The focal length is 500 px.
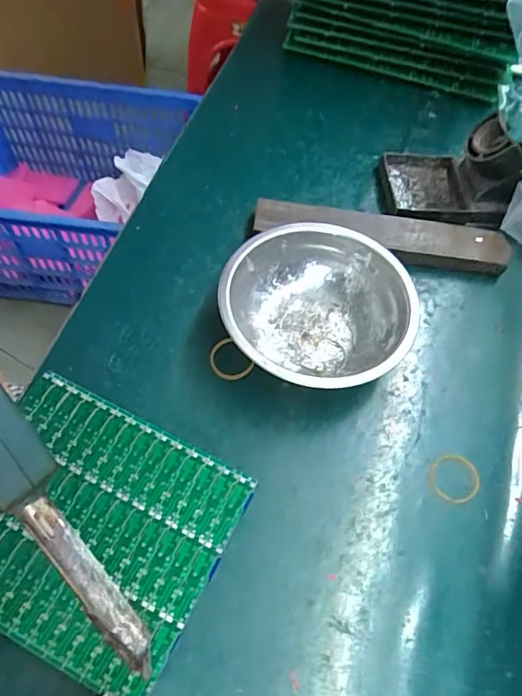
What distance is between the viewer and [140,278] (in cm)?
37.2

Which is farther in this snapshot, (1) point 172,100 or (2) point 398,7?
(1) point 172,100

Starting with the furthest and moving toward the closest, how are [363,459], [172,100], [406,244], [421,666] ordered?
[172,100] > [406,244] > [363,459] > [421,666]

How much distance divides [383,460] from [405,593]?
0.249 ft

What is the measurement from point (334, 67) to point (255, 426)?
1.286 feet

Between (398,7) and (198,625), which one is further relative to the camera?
(398,7)

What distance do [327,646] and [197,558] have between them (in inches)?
3.31

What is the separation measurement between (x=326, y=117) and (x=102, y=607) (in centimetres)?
43.8

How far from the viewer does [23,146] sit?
3.876 feet

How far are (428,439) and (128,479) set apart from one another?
19.2 centimetres

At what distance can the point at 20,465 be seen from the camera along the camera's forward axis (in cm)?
19.0

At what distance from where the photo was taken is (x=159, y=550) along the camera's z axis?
27.0 cm

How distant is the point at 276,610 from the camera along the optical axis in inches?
10.78

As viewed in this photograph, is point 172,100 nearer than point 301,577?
No

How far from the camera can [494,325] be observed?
37.4 cm

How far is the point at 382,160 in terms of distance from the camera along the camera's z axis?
1.439 ft

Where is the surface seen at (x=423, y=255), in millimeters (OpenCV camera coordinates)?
(127, -72, 388)

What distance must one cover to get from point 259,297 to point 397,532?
0.181m

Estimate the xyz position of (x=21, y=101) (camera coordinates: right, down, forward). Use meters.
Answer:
(-0.526, -0.541, 1.091)

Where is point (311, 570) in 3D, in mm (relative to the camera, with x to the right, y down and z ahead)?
(29, 128, 285)

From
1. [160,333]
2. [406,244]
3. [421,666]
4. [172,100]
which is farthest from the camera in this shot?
[172,100]

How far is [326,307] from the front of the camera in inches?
14.50

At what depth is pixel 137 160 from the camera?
1.079 metres
